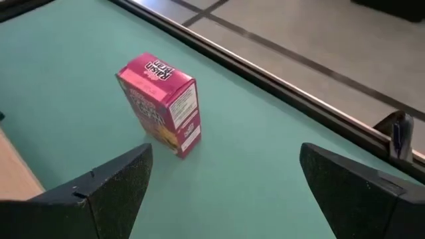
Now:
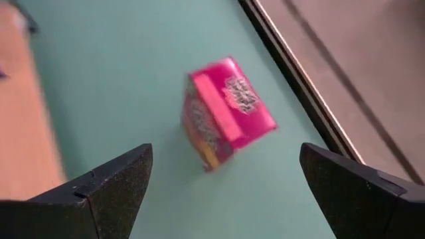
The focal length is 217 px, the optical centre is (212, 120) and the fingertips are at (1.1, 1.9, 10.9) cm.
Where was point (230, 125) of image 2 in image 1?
[157, 91]
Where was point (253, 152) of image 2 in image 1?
[215, 126]
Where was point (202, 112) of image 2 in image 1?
[138, 97]
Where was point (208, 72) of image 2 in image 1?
[129, 66]
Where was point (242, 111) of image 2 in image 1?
[162, 79]
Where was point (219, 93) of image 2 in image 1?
[142, 75]
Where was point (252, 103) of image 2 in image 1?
[170, 72]
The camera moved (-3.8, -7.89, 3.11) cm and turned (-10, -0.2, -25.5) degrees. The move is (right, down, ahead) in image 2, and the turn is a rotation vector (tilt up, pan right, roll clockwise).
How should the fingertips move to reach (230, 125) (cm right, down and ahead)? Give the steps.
Match in image 1: (157, 91)
Lens distortion: small
Without the rotation = (157, 91) rotated by (10, 0.2, 25.5) degrees = (182, 30)
Disparity in y = 30 − 125 = -95 px
Pixels from centre = 30 − 120 = -90 px
Depth = (focal length × move down − pixels from centre × move ahead) / disparity = (217 × (-7.89) − (-90) × 3.11) / (-95) = (-1712.13 − (-279.9)) / (-95) = -1432.23 / (-95) = 15.1 cm
Right of the camera = (x − centre x) × depth / focal length = (230 − 212) × 15.1 / 217 = 1.3 cm
Down from the camera = (y − centre y) × depth / focal length = (125 − 120) × 15.1 / 217 = 0.3 cm
From the fingertips = (right, down, depth) − fingertips = (1.3, 0.3, 15.1) − (1.1, 1.9, 10.9) = (0.2, -1.6, 4.2) cm
Between the fingers? no
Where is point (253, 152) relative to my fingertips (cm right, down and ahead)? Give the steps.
Match in image 1: (215, 126)
Lens distortion: small
Without the rotation = (215, 126) rotated by (10, 0.2, 25.5) degrees = (221, 90)
Disparity in y = 90 − 152 = -62 px
Pixels from centre = 90 − 120 = -30 px
Depth = (focal length × move down − pixels from centre × move ahead) / disparity = (217 × (-7.89) − (-30) × 3.11) / (-62) = (-1712.13 − (-93.3)) / (-62) = -1618.83 / (-62) = 26.1 cm
Right of the camera = (x − centre x) × depth / focal length = (253 − 212) × 26.1 / 217 = 4.9 cm
Down from the camera = (y − centre y) × depth / focal length = (152 − 120) × 26.1 / 217 = 3.8 cm
From the fingertips = (right, down, depth) − fingertips = (4.9, 3.8, 26.1) − (1.1, 1.9, 10.9) = (3.8, 1.9, 15.2) cm
Between the fingers? no
